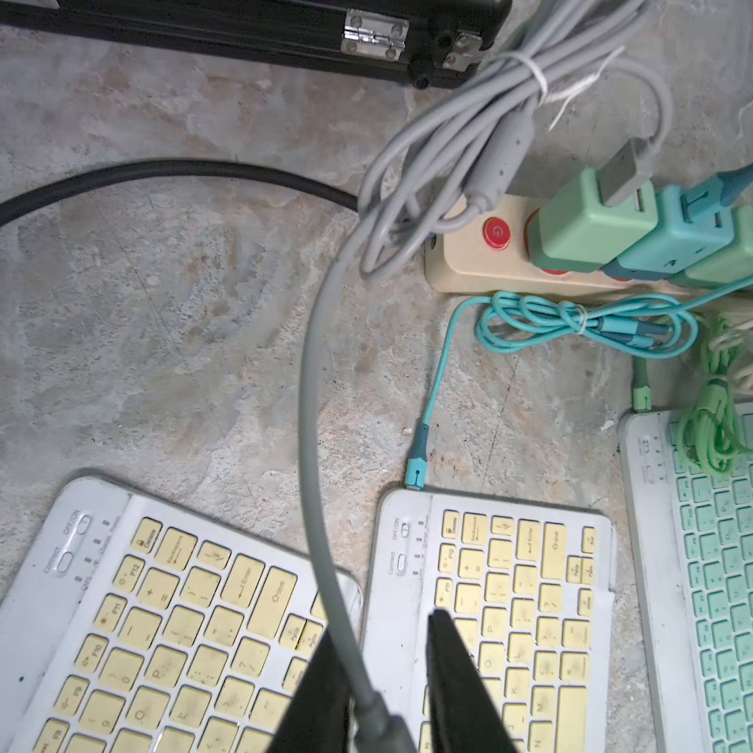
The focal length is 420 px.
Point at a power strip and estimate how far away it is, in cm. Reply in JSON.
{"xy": [475, 260], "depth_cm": 22.8}
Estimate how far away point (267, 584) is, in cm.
21.0
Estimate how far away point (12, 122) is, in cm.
20.7
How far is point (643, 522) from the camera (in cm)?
26.4
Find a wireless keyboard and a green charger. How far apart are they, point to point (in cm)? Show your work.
Wireless keyboard: at (149, 644), depth ≈ 19.6 cm
Green charger: at (580, 231), depth ≈ 19.6 cm
Offset in the image plane ≈ 26.9 cm
Depth offset = 19.6 - 19.6 = 0.0 cm
Straight-line distance = √(offset in the image plane² + depth offset²) = √(26.9² + 0.0²) = 26.9 cm
